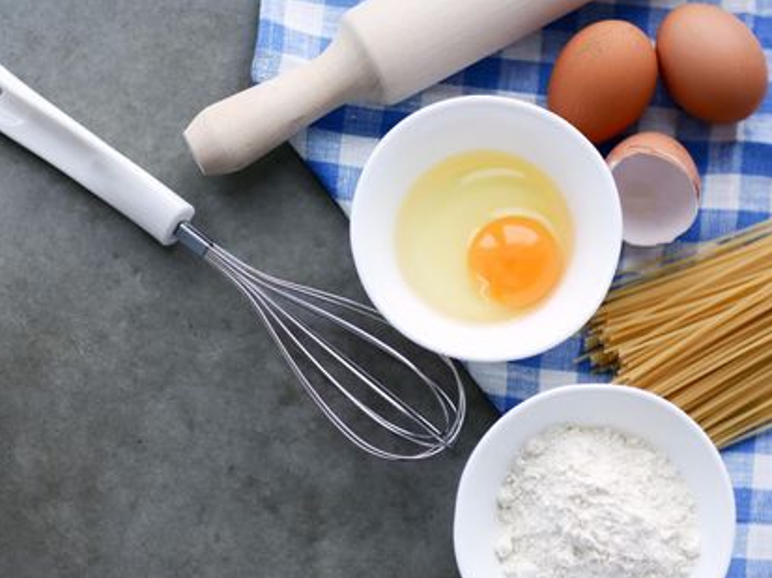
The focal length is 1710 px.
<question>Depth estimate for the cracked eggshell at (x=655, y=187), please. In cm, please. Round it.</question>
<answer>80 centimetres</answer>
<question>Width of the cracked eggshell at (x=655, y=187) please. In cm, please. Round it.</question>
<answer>4 centimetres</answer>
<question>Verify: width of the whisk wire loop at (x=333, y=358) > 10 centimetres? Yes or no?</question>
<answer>no</answer>
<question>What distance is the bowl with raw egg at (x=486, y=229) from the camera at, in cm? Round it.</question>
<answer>79 centimetres</answer>
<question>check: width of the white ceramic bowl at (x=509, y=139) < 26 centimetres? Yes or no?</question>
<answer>yes</answer>
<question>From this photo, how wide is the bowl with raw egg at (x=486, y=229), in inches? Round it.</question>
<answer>5 inches</answer>
